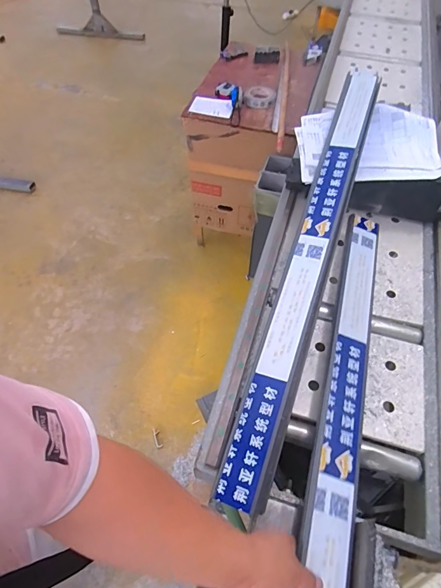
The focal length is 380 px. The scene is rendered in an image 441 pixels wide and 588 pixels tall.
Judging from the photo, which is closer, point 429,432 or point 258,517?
point 258,517

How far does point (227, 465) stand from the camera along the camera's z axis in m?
0.57

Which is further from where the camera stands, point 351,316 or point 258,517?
point 351,316

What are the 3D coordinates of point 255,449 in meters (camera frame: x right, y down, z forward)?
(0.053, 0.236, 0.570)

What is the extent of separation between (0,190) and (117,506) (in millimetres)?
2212

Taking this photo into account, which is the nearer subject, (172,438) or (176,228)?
(172,438)

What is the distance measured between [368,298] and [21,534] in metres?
0.66

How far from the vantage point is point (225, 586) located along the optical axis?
1.311ft

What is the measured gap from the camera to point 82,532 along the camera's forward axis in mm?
342

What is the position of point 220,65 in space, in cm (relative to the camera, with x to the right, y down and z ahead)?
(-0.1, -94.3, 155.1)

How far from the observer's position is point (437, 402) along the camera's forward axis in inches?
25.66

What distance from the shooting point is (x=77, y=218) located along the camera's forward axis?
2.01 meters

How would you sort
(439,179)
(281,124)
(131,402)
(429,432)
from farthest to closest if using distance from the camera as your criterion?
(131,402) > (281,124) > (439,179) > (429,432)

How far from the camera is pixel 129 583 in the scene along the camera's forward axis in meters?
1.12

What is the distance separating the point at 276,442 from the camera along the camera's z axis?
0.58 meters

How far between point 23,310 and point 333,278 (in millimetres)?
1367

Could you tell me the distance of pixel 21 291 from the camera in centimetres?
171.4

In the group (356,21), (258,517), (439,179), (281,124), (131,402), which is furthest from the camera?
(356,21)

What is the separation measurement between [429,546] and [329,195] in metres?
0.60

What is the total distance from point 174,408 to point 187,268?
27.61 inches

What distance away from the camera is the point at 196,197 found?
1.67 metres

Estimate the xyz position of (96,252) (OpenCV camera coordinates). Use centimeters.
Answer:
(-60.7, -20.3, 183.6)

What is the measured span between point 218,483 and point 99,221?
1.72 meters
